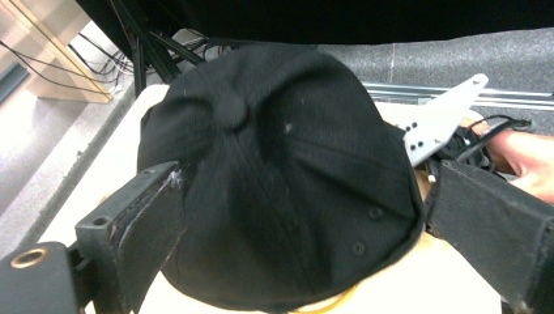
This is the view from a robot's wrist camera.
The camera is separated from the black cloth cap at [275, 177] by 13.1 centimetres.
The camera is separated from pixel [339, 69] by 15.7 centimetres.
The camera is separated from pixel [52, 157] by 138.0 centimetres.
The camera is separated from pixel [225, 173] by 13.1 centimetres.
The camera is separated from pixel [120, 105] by 150.4 centimetres.
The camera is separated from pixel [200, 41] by 156.2 centimetres.
